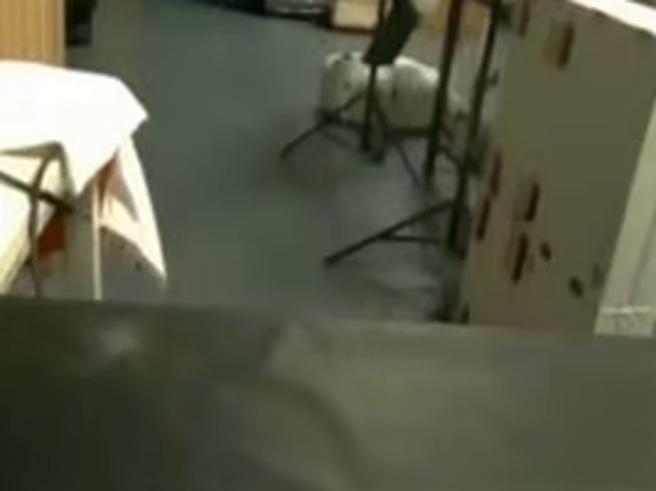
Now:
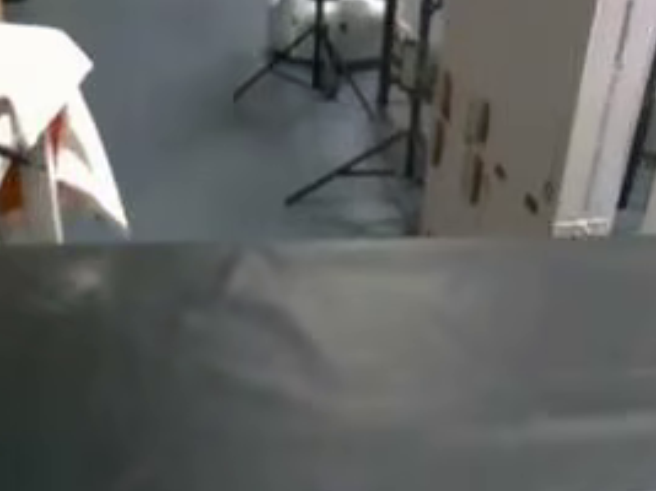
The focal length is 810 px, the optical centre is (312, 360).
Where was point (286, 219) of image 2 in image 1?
[323, 280]
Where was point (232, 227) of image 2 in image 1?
[269, 281]
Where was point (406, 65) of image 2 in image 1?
[456, 137]
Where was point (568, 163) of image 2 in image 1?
[618, 249]
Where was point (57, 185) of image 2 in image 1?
[100, 231]
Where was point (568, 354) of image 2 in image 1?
[628, 470]
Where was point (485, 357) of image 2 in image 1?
[538, 465]
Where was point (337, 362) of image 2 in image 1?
[379, 457]
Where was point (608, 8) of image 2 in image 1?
out of view
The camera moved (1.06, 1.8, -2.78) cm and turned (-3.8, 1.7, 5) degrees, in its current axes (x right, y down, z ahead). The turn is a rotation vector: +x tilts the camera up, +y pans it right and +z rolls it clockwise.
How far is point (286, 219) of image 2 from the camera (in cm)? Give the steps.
Same point in image 1: (323, 280)
Lens distortion: small
With the camera's turn undone = (323, 280) rotated by (3.8, -1.7, -5) degrees = (290, 226)
Disparity in y = 226 - 219 = 7 px, too small to triangulate
Estimated depth ≈ 233.5 cm
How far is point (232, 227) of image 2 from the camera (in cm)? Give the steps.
Same point in image 1: (269, 281)
Lens distortion: small
With the camera's turn undone = (269, 281) rotated by (3.8, -1.7, -5) degrees = (235, 231)
Disparity in y = 231 - 227 = 4 px, too small to triangulate
Estimated depth ≈ 228.0 cm
